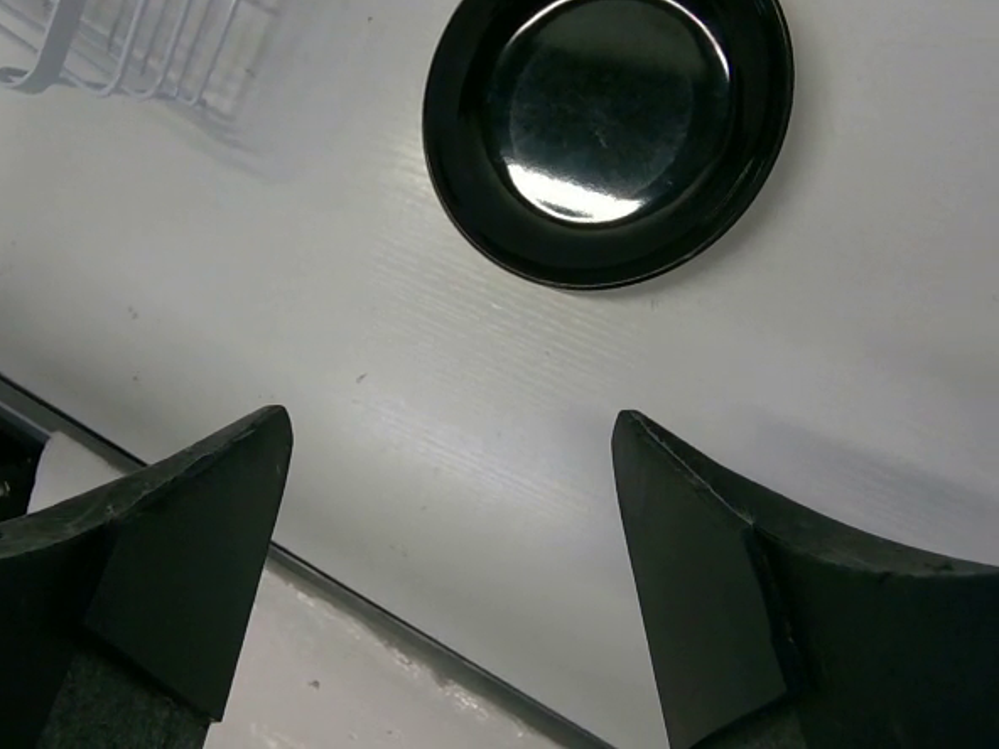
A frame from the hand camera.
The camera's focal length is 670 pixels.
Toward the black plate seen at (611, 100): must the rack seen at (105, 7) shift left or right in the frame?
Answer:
right
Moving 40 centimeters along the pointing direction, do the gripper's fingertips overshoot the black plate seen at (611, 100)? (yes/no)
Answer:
yes
